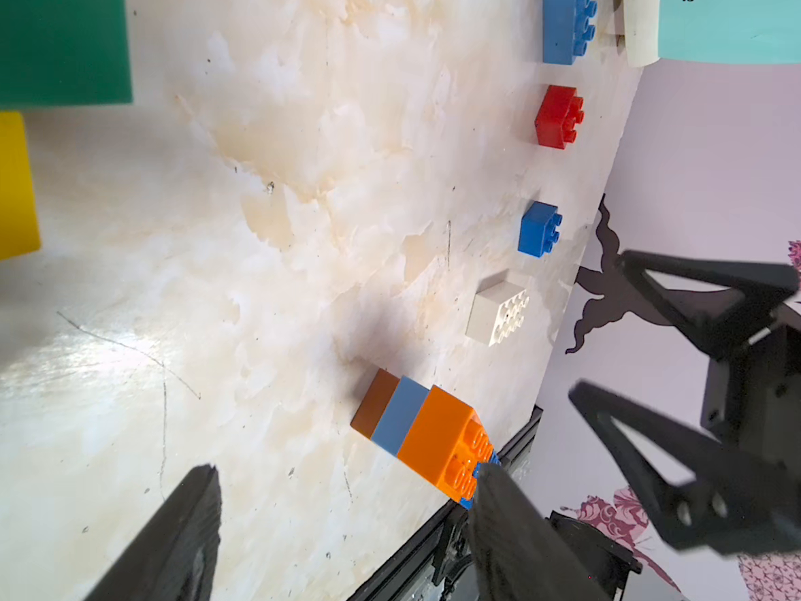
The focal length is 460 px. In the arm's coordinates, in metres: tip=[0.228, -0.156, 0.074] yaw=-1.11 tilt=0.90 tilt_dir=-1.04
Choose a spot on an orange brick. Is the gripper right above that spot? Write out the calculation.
Orange brick: at (448, 443)
Going straight down, the gripper lands at: (174, 370)
Gap right in the image ≈ 0.075 m
Gap up in the image ≈ -0.055 m
Image right, in the arm's axes = (cos(yaw), sin(yaw)) = (cos(-1.11), sin(-1.11)) = (0.445, -0.896)
Image up, in the arm's axes = (-sin(yaw), cos(yaw)) = (0.896, 0.445)
Move = gap right * image right + gap up * image up = 0.075 * (0.445, -0.896) + (-0.055) * (0.896, 0.445) = (-0.016, -0.092) m
Goal = tip + move = (0.228, -0.156) + (-0.016, -0.092) = (0.212, -0.248) m
Distance to move = sqrt((-0.016)^2 + (-0.092)^2) = 0.093 m
Lined up (within 0.02 m)? 0.093 >= 0.02, so no
